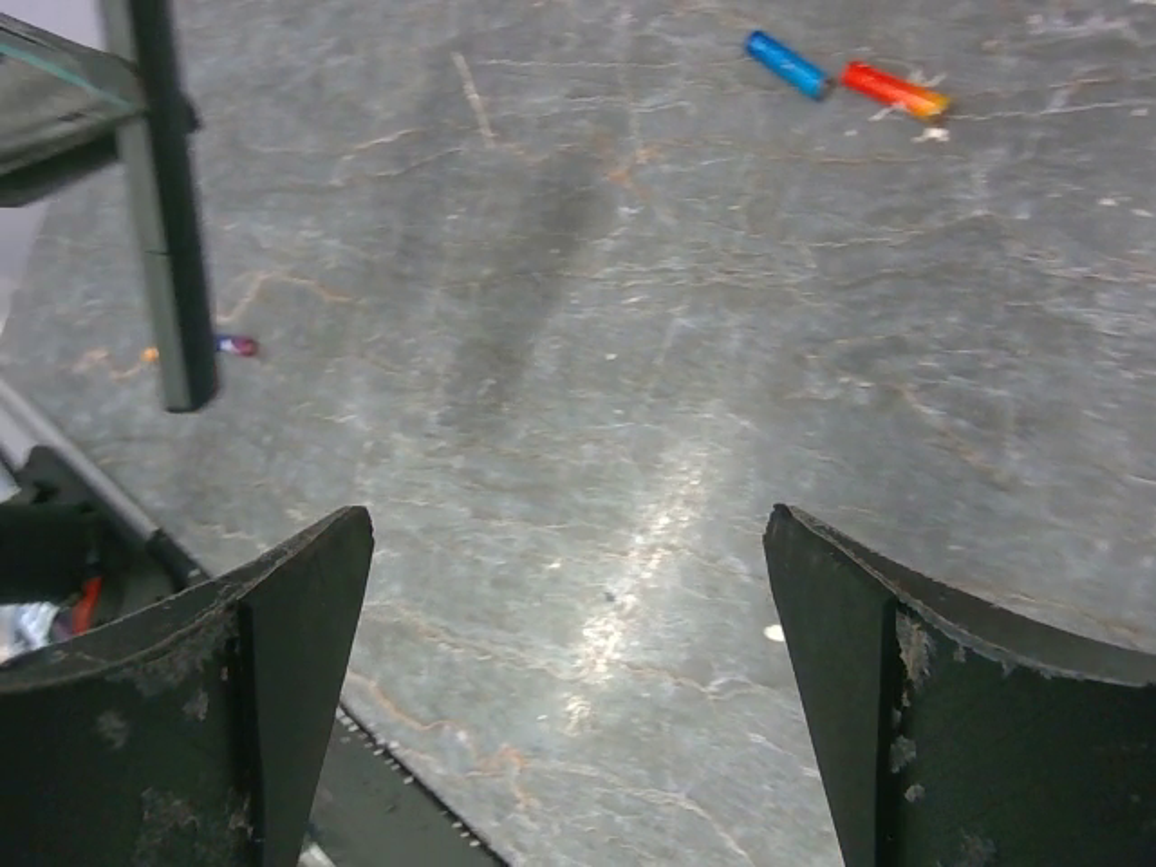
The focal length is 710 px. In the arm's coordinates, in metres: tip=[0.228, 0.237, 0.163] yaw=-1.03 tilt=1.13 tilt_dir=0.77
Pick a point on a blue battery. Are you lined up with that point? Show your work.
Blue battery: pixel (786, 65)
Spot straight below the gripper: (736, 544)
Error right in the picture ≈ 0.036 m
Error up in the picture ≈ 0.196 m
Picture right, in the arm's axes = (cos(yaw), sin(yaw)) = (cos(-1.03), sin(-1.03)) = (0.515, -0.857)
Picture up, in the arm's axes = (-sin(yaw), cos(yaw)) = (0.857, 0.515)
Move = error right × picture right + error up × picture up = 0.036 × (0.515, -0.857) + 0.196 × (0.857, 0.515) = (0.187, 0.070) m
Goal = tip + move = (0.228, 0.237) + (0.187, 0.070) = (0.415, 0.307) m
Distance to move = √(0.187² + 0.070²) = 0.200 m
Lined up (within 0.02 m)? 0.200 ≥ 0.02, so no
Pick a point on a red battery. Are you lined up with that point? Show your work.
Red battery: pixel (894, 87)
Spot straight below the gripper: (736, 544)
Error right in the picture ≈ 0.076 m
Error up in the picture ≈ 0.173 m
Picture right, in the arm's axes = (cos(yaw), sin(yaw)) = (cos(-1.03), sin(-1.03)) = (0.515, -0.857)
Picture up, in the arm's axes = (-sin(yaw), cos(yaw)) = (0.857, 0.515)
Move = error right × picture right + error up × picture up = 0.076 × (0.515, -0.857) + 0.173 × (0.857, 0.515) = (0.187, 0.024) m
Goal = tip + move = (0.228, 0.237) + (0.187, 0.024) = (0.415, 0.261) m
Distance to move = √(0.187² + 0.024²) = 0.189 m
Lined up (within 0.02 m)? 0.189 ≥ 0.02, so no
